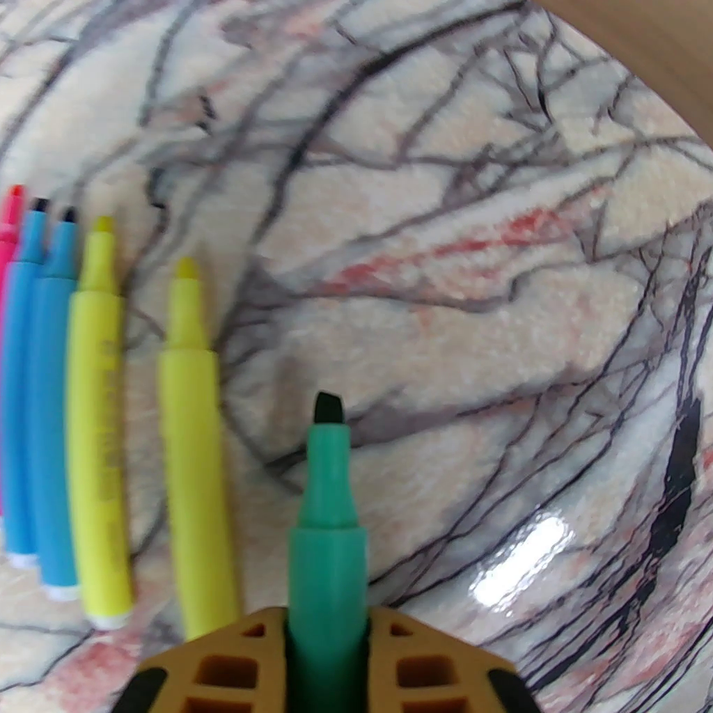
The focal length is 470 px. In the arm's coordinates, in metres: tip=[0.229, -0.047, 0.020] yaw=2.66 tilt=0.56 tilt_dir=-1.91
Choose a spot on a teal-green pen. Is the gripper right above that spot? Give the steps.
Teal-green pen: pixel (326, 501)
Going straight down, the gripper lands at: (340, 593)
Error right in the picture ≈ -0.001 m
Error up in the picture ≈ 0.024 m
Picture right, in the arm's axes = (cos(yaw), sin(yaw)) = (cos(2.66), sin(2.66)) = (-0.886, 0.463)
Picture up, in the arm's axes = (-sin(yaw), cos(yaw)) = (-0.463, -0.886)
Move = error right × picture right + error up × picture up = -0.001 × (-0.886, 0.463) + 0.024 × (-0.463, -0.886) = (-0.010, -0.022) m
Goal = tip + move = (0.229, -0.047) + (-0.010, -0.022) = (0.219, -0.069) m
Distance to move = √((-0.010)² + (-0.022)²) = 0.024 m
Lined up (within 0.02 m)? 0.024 ≥ 0.02, so no
